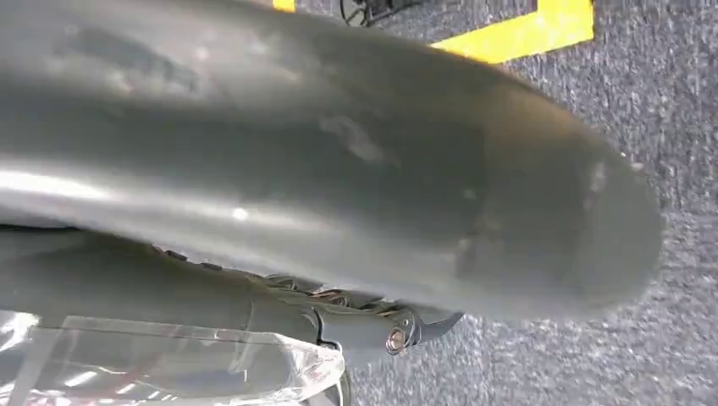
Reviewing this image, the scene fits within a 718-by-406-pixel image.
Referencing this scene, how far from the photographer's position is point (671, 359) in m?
0.513

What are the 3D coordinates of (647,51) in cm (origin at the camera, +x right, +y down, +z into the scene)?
(38.4, -20.6, 48.4)

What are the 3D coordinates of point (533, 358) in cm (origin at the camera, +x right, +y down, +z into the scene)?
(29.0, 25.5, 60.5)

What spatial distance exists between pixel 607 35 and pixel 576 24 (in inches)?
1.74

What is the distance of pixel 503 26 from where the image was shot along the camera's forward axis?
1.848 feet

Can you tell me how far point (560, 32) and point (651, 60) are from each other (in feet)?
0.401

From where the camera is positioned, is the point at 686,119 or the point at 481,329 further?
the point at 481,329

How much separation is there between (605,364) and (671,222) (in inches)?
9.24

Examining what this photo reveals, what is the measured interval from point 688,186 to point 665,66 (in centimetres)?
16.1

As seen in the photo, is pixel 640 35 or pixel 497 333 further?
pixel 497 333

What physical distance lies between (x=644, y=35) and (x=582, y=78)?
0.273 feet

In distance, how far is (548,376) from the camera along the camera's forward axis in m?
0.597

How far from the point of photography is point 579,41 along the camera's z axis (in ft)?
1.702

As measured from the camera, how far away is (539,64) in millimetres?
546

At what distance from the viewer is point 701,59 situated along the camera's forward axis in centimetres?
45.9

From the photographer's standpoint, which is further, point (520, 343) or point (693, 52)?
point (520, 343)

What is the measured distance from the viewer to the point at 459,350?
667mm

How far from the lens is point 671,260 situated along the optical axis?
0.499 meters

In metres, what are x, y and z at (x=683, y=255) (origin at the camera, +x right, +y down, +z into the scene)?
(0.439, 0.067, 0.492)

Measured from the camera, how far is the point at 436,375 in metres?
0.696

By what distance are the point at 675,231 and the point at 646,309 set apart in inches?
4.70
